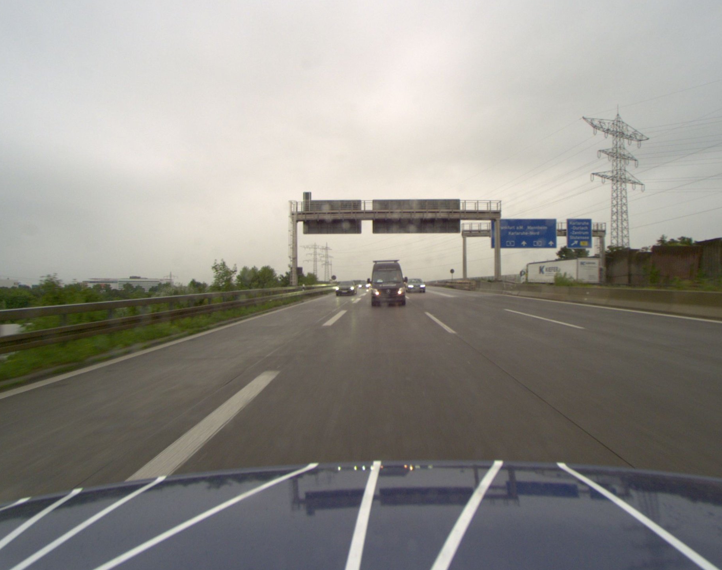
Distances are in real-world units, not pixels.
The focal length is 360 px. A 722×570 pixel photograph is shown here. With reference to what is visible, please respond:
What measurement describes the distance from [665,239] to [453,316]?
49.7 m

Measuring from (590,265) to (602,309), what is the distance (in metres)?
26.4

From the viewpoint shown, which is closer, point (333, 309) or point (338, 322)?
point (338, 322)

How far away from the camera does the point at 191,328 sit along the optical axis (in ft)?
40.5

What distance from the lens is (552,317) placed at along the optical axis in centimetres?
1281

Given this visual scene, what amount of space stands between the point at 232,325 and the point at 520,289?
20.7 m

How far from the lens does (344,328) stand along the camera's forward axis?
12.0 metres

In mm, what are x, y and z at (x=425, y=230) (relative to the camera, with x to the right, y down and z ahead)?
(6717, -5621, 36653)

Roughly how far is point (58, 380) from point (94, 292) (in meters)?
15.7

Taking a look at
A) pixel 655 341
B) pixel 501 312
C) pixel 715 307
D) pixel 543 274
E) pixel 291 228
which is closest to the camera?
pixel 655 341

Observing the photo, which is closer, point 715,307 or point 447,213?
point 715,307

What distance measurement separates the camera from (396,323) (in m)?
12.9

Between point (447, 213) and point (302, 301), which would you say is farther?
point (447, 213)

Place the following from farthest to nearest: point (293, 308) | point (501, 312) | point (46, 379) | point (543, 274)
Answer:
point (543, 274)
point (293, 308)
point (501, 312)
point (46, 379)

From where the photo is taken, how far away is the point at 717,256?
3217cm

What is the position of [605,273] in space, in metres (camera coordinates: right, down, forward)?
(26.27, -1.22, 37.10)

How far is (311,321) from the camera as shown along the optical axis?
14.8 meters

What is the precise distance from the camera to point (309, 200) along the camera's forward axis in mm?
37308

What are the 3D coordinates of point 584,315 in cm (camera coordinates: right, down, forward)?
(840, 115, 1302)

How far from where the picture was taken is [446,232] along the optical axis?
36472 mm

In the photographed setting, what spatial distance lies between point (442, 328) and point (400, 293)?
10.7 meters

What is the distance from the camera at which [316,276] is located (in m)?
55.2

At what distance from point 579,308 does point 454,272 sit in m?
44.6
